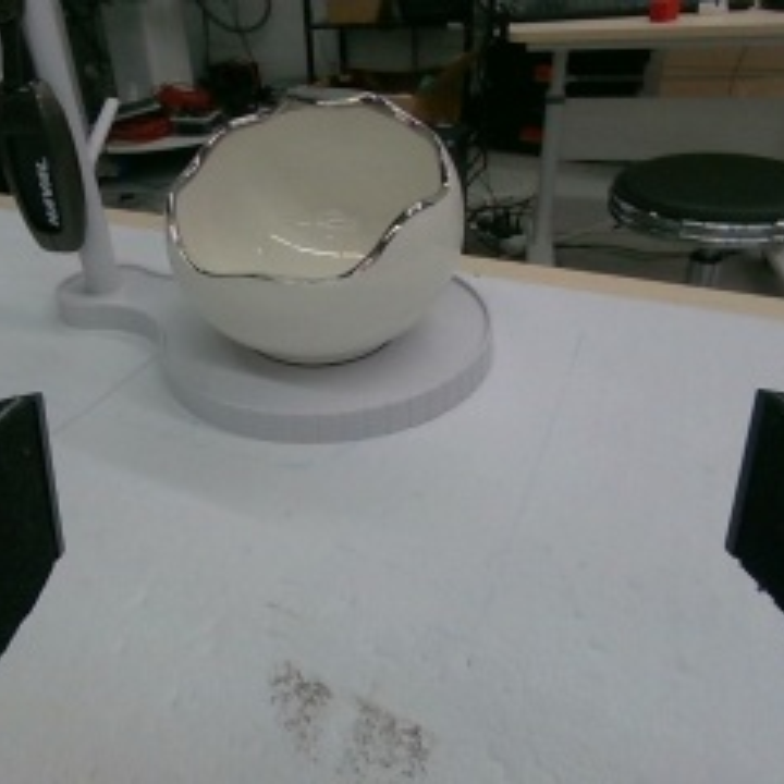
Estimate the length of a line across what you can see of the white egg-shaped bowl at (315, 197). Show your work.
Physical size: about 12.3 cm
Opposite edges: (315, 99), (315, 360)
Size in pixels = 360 - 99 = 261 px
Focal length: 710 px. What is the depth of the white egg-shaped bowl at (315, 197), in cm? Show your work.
Distance from the camera = focal length * physical size / size in pixels = 710 * 12.3 / 261 = 33.5 cm
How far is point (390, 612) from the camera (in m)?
0.23
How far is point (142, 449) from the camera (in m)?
0.31
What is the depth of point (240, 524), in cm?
26.7
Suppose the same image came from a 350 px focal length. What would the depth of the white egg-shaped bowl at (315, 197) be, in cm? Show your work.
Distance from the camera = focal length * physical size / size in pixels = 350 * 12.3 / 261 = 16.5 cm
